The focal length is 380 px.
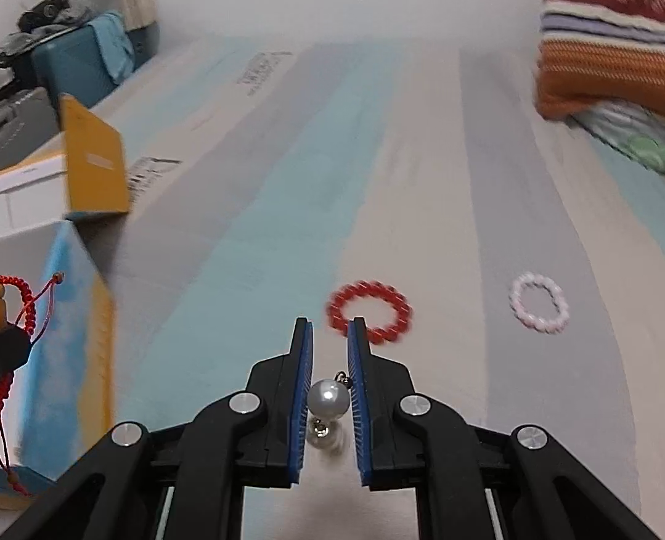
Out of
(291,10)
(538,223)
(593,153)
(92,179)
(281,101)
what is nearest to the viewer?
(92,179)

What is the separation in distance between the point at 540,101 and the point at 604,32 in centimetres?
22.9

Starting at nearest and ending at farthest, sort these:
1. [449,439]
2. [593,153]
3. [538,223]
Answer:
[449,439] < [538,223] < [593,153]

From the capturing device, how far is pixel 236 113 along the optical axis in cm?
74.8

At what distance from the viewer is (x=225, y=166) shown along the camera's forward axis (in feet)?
1.893

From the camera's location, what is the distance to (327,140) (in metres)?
0.628

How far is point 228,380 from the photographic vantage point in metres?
0.304

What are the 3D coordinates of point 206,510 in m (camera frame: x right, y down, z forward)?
(-0.020, 0.038, 0.048)

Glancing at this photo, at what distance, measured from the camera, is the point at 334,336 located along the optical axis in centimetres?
33.5

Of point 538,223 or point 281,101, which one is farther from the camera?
point 281,101

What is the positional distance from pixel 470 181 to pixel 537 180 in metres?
0.118

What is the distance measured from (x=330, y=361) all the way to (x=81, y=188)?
0.293 meters

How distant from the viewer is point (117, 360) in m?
0.314

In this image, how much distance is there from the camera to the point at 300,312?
355 mm

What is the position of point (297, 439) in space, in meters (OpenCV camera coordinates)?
(-0.007, 0.034, 0.071)

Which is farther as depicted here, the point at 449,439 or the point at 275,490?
the point at 275,490

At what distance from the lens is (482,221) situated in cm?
45.1

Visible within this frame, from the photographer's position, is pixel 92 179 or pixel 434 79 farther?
pixel 434 79

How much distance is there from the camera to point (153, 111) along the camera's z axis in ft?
2.550

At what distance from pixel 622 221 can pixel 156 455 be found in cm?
60.6

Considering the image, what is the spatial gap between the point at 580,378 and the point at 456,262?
18.3 cm

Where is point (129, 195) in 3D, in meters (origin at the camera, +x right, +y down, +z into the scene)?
(-0.298, -0.103, 0.491)

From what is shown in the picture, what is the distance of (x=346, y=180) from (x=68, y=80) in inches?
37.22
